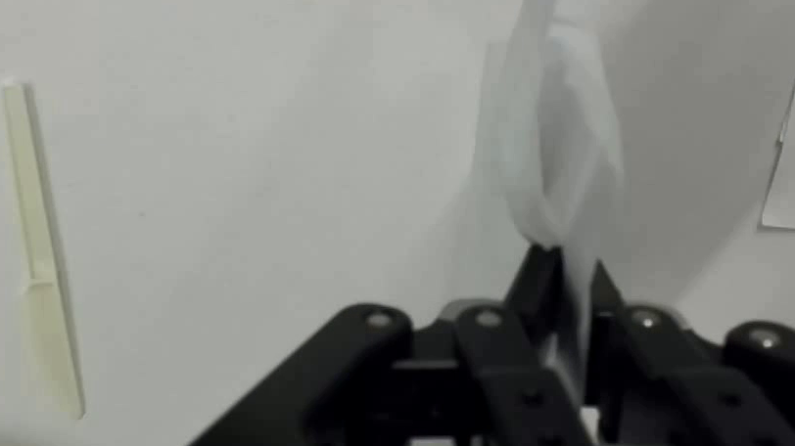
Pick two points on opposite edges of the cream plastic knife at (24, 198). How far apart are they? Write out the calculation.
Real size ≈ 14.0 cm
Opposite edges: (5, 85), (59, 403)
Size in the image = √((59 − 5)² + (403 − 85)²) = 323 px
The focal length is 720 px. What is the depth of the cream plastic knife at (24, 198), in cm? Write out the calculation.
Depth = focal length × real size ÷ size in the image = 720 × 14.0 ÷ 323 = 31.2 cm
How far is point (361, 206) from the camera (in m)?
0.318
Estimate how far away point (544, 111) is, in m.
0.161
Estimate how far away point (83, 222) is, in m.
0.302
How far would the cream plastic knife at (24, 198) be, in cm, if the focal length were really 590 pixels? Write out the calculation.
Depth = focal length × real size ÷ size in the image = 590 × 14.0 ÷ 323 = 25.6 cm
